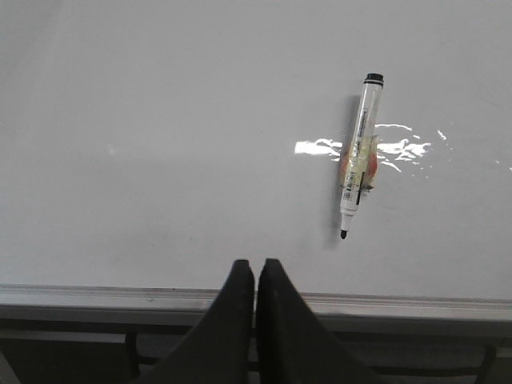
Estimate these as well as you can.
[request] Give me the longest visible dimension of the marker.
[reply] roughly 13.5 cm
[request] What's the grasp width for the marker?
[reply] roughly 1.7 cm
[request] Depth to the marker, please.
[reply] roughly 31.7 cm
